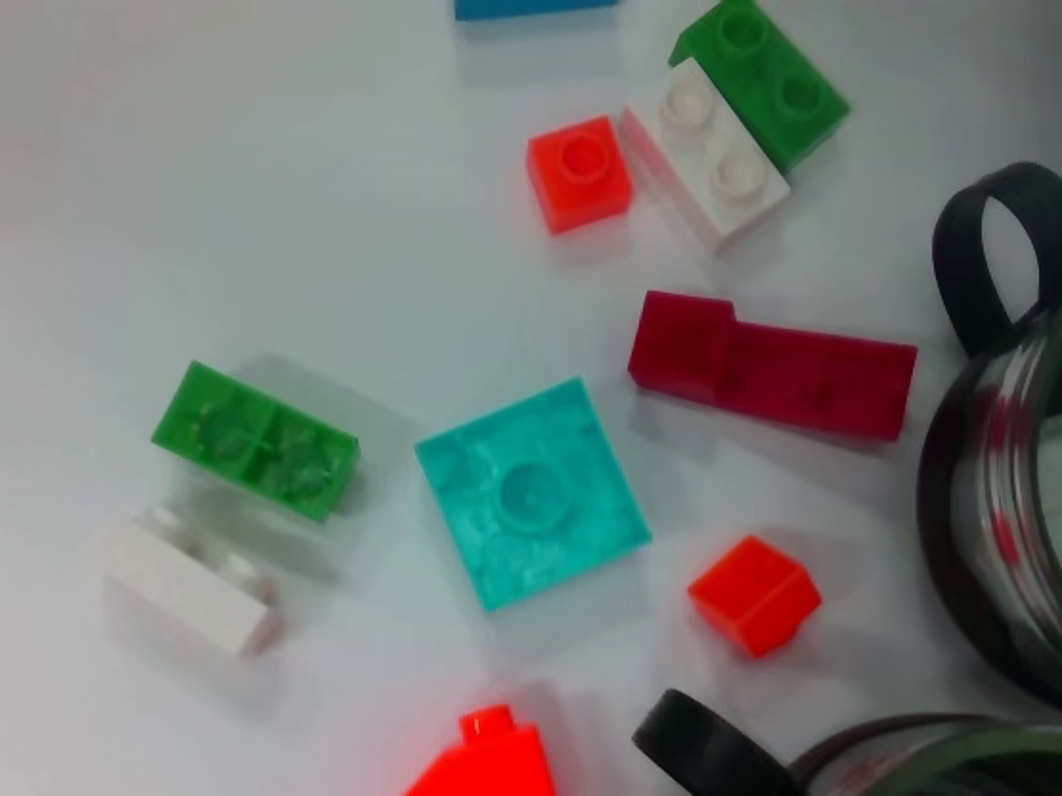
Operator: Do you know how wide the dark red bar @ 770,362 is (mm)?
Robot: Approximately 17 millimeters.
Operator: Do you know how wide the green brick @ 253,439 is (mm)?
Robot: Approximately 16 millimeters.
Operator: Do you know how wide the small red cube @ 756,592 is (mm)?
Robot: Approximately 17 millimeters.
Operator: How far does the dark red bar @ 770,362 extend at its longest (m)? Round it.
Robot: Approximately 0.05 meters.
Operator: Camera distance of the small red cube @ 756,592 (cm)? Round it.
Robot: Approximately 19 centimeters.
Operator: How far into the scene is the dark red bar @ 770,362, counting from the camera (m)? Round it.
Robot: Approximately 0.20 meters.
